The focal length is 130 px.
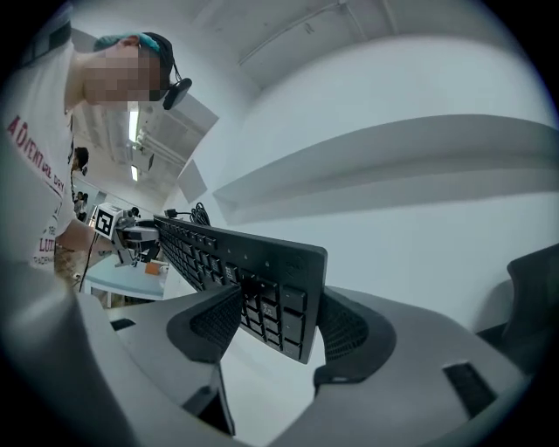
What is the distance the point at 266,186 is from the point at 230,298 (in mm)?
546

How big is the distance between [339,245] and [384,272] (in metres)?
0.142

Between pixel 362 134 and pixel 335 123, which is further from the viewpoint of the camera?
pixel 335 123

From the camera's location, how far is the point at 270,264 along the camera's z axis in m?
0.077

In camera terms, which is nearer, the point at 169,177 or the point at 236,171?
the point at 236,171

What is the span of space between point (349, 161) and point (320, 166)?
9.9cm

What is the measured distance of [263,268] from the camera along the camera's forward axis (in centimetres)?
8.0

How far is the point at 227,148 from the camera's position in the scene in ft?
2.658

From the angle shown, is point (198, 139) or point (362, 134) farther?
point (198, 139)

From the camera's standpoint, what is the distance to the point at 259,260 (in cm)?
8.0

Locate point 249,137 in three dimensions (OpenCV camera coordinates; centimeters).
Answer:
(-17.3, -48.6, 68.2)

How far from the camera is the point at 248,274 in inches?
3.46

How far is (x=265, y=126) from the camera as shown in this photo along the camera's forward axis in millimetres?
610

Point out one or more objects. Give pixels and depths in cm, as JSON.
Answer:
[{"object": "keyboard", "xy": [217, 253], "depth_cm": 10.2}]

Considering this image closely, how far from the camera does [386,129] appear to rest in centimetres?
23.9

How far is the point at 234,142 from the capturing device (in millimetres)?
829

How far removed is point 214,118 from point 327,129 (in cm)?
102.5

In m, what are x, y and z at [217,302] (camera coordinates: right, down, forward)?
(-0.035, 0.046, 0.064)
